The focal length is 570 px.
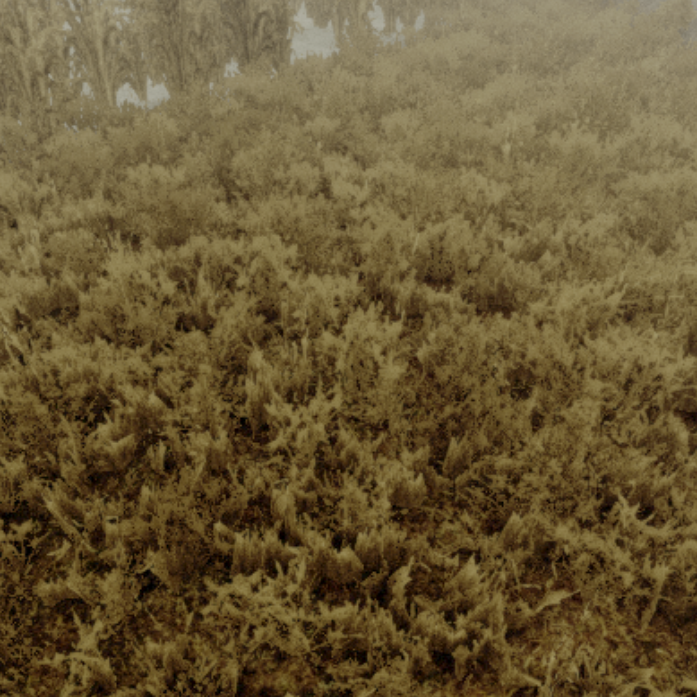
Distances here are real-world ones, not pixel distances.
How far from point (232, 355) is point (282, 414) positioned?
1.09 m

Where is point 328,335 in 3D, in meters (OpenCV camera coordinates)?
(-0.15, -0.07, 3.71)

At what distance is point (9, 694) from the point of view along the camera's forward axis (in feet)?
8.16

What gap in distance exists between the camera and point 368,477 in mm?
3372

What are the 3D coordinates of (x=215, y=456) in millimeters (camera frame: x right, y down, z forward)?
(-847, 682, 3494)

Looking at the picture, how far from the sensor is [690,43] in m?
9.93

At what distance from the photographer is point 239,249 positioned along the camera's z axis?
4658mm

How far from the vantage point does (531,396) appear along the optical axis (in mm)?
3895

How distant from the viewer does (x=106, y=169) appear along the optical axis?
6469mm

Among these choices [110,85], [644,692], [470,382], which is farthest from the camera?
[110,85]

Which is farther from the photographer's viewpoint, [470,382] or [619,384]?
[619,384]

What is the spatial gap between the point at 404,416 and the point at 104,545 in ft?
6.89

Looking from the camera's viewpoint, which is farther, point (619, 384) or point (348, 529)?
point (619, 384)

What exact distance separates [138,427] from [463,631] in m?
2.33

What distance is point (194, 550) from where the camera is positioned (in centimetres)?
291

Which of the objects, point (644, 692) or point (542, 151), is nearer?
point (644, 692)

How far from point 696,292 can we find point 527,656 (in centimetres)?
328

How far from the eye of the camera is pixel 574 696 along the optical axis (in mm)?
2690

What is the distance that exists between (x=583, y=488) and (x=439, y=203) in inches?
112

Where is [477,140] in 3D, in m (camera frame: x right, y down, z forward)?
(1.41, -2.35, 6.93)

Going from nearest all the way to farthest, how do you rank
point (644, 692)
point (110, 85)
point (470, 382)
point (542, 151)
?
1. point (644, 692)
2. point (470, 382)
3. point (542, 151)
4. point (110, 85)

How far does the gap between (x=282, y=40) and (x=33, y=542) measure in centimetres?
894

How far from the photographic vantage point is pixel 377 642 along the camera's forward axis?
249 centimetres
